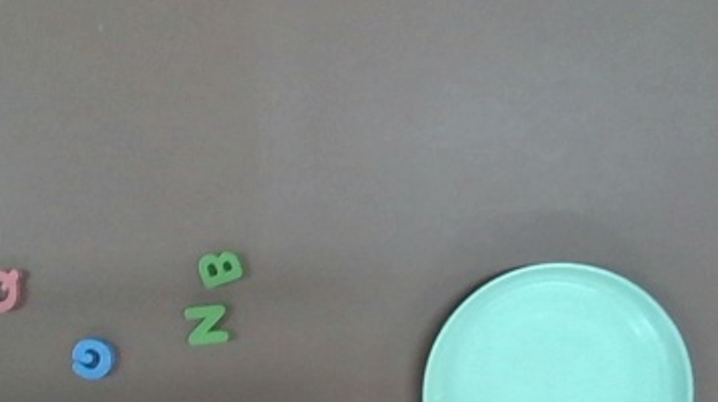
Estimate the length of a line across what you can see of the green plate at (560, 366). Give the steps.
True span ~ 19.8 cm
Edges: (423, 394), (692, 394)
Apparent span = 692 - 423 = 269 px
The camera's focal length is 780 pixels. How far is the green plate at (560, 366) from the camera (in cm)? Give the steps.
Distance from the camera = focal length * true span / apparent span = 780 * 19.8 / 269 = 57.4 cm
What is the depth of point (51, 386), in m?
0.613
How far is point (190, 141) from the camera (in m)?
0.592
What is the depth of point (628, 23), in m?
0.572
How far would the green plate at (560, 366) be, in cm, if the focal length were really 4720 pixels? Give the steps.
Distance from the camera = focal length * true span / apparent span = 4720 * 19.8 / 269 = 347.4 cm
